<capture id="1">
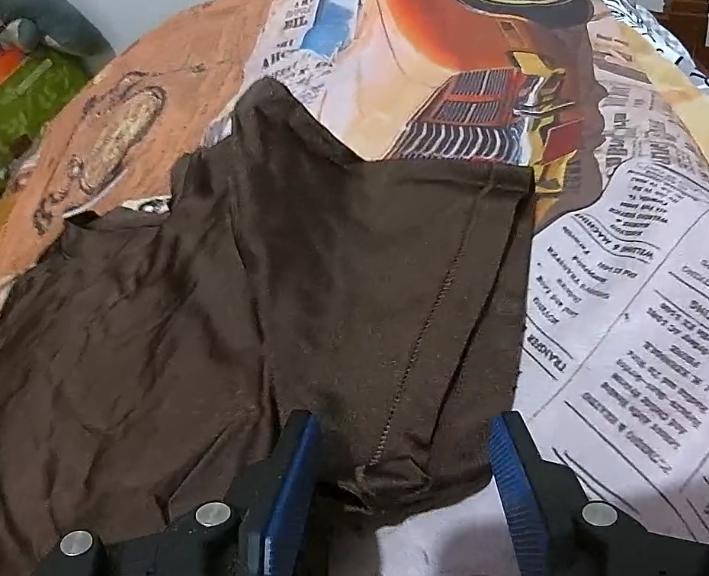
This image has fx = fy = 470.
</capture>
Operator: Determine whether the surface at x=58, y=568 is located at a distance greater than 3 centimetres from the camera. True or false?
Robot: True
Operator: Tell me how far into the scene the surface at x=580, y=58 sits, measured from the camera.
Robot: Around 32 centimetres
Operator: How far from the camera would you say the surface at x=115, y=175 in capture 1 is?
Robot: Around 41 centimetres
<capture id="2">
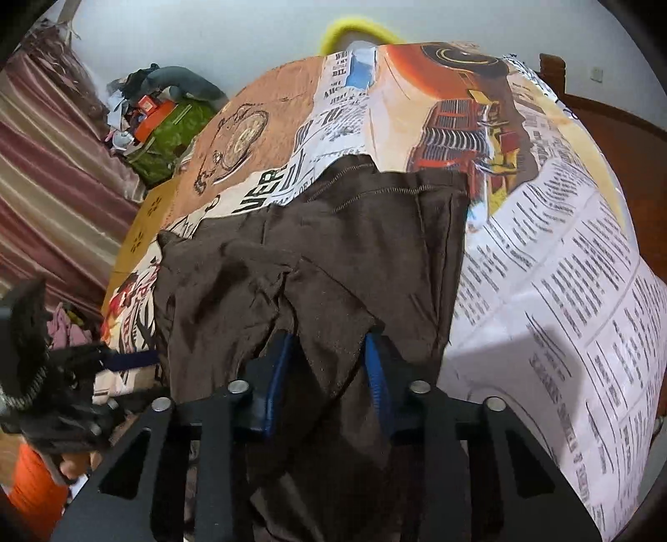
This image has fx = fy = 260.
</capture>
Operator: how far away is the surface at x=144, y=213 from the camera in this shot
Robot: Around 73 centimetres
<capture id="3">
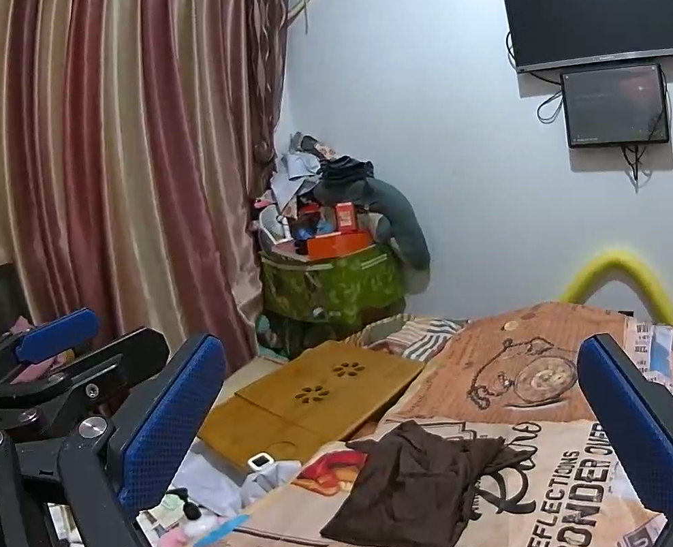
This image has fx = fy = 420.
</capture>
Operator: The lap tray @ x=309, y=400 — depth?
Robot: Around 95 centimetres
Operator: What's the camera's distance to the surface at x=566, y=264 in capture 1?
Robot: Around 14 centimetres
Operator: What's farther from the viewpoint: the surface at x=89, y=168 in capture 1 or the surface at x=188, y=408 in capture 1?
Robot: The surface at x=89, y=168 in capture 1
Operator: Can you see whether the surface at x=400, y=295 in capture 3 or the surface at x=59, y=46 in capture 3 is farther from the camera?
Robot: The surface at x=400, y=295 in capture 3
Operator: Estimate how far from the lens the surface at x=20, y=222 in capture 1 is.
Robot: Around 50 centimetres
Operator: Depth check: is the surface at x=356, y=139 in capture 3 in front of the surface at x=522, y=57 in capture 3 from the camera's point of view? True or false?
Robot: False
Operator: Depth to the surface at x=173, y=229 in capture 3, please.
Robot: Around 177 centimetres
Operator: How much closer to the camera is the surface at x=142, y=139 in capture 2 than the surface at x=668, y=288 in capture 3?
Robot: 20 centimetres
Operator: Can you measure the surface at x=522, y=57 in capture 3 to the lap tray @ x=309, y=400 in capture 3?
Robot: Around 141 centimetres
